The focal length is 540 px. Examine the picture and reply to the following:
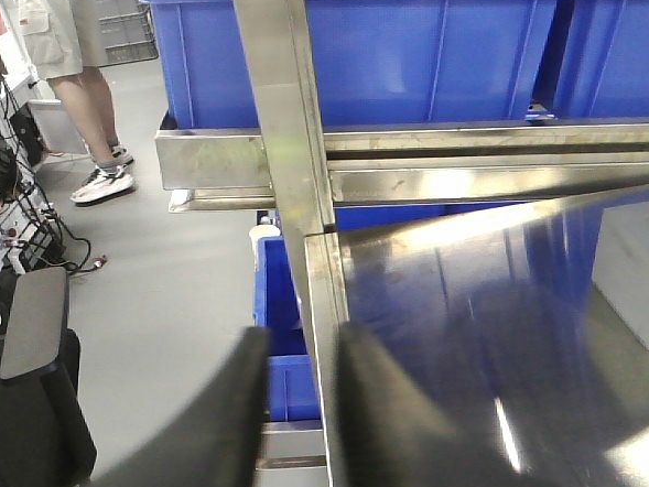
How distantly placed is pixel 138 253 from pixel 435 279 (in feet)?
5.575

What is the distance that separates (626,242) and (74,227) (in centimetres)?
218.9

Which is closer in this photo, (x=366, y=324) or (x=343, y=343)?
(x=343, y=343)

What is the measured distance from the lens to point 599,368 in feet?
1.383

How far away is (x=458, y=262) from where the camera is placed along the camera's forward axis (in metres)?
0.551

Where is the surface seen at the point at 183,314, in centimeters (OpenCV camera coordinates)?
(-45.1, 22.8, 173.8)

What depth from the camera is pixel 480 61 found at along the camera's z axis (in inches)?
24.16

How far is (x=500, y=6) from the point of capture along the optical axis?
57.1 centimetres

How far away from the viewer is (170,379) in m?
1.527

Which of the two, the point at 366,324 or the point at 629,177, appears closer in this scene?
the point at 366,324

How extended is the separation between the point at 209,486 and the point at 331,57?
1.889 ft

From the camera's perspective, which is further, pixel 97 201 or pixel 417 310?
pixel 97 201

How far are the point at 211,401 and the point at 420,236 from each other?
1.723 ft

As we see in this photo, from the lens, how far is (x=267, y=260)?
1.126 m

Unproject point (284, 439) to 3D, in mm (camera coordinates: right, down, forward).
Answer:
(-66, 327, 924)

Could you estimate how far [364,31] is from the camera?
57.9 centimetres

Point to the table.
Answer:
(425, 303)

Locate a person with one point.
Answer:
(74, 73)

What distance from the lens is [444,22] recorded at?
1.908 ft
